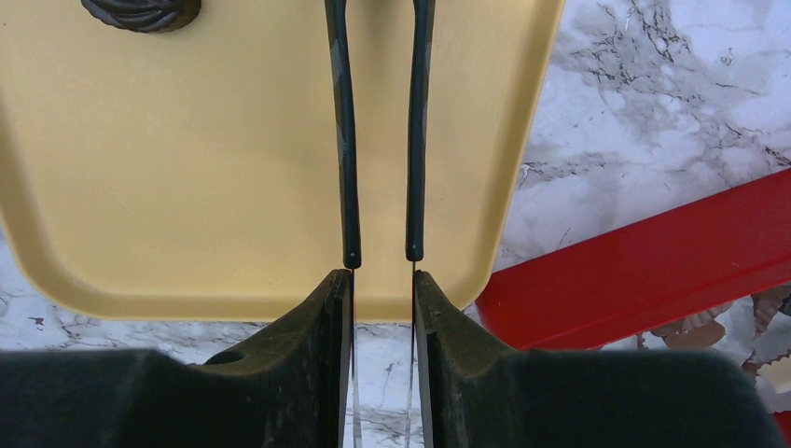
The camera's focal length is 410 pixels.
Prompt: Give the straight-line distance between the marble seen at (663, 120) and the tool tip.
Response: 16.2 centimetres in a straight line.

Prompt: How far does the hand have to reach forward to get level with the tray seen at (172, 209)?
Response: 4.5 centimetres ahead.

Prompt: is the gripper right of the tray seen at (172, 209)
Response: yes

